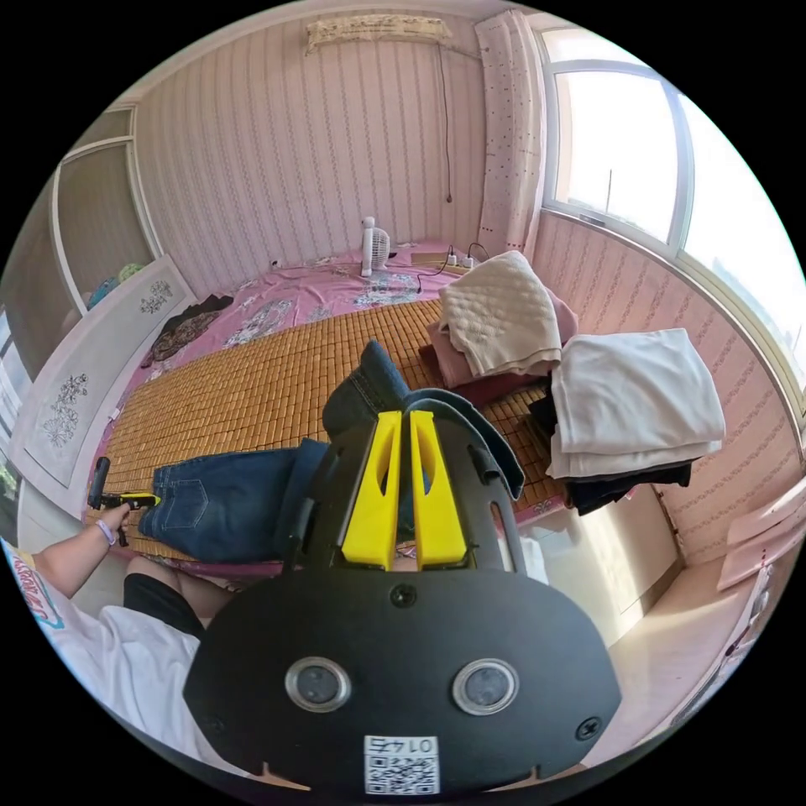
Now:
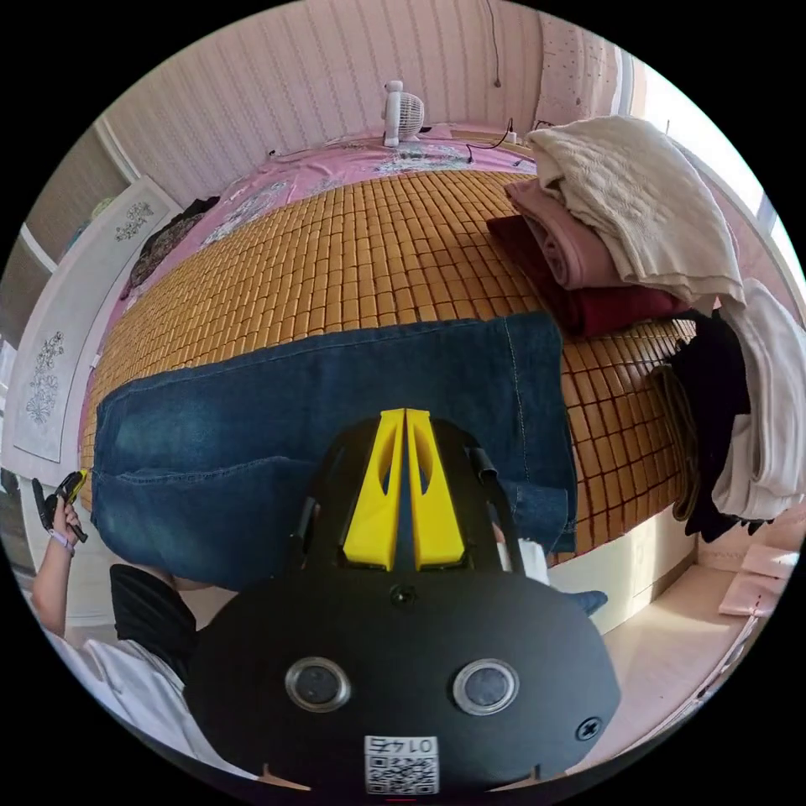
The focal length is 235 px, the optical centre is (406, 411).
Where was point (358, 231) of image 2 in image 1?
[344, 357]
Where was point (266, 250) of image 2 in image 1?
[284, 363]
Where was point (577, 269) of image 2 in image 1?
[450, 379]
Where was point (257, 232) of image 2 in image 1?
[274, 346]
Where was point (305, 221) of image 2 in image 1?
[309, 345]
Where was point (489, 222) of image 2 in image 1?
[420, 348]
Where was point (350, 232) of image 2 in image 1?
[339, 358]
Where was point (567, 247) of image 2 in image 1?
[444, 367]
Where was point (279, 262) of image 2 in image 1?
[294, 374]
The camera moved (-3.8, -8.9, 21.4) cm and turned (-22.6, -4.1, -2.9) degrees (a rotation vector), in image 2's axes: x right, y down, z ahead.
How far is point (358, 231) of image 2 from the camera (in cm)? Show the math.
Match in image 1: (344, 357)
Lens distortion: too large to triangulate
Estimated depth ≈ 32.2 cm
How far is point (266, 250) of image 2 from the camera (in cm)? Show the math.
Match in image 1: (284, 363)
Lens distortion: too large to triangulate
Estimated depth ≈ 34.8 cm
